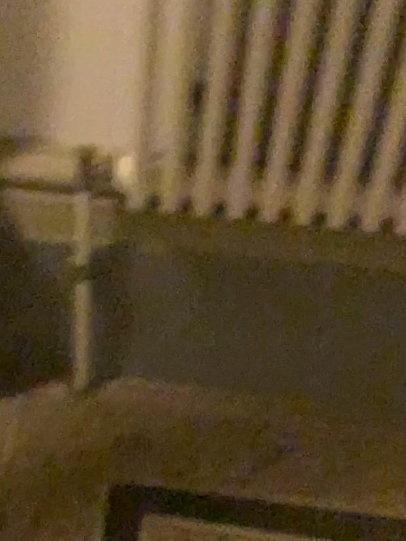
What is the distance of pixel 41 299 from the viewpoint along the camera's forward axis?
1.71 meters

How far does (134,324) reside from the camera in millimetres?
1736

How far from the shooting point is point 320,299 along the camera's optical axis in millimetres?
1673

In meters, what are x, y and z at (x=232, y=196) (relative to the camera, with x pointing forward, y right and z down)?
(1.45, 0.04, -0.10)

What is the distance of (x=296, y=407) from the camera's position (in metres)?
1.77

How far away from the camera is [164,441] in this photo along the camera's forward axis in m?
1.71

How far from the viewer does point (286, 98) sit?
1351 millimetres

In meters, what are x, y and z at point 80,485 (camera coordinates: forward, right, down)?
(1.62, -0.19, 0.34)

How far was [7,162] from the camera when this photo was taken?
1539mm

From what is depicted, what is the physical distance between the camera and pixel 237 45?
1346 millimetres

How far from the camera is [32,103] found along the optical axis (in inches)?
59.5
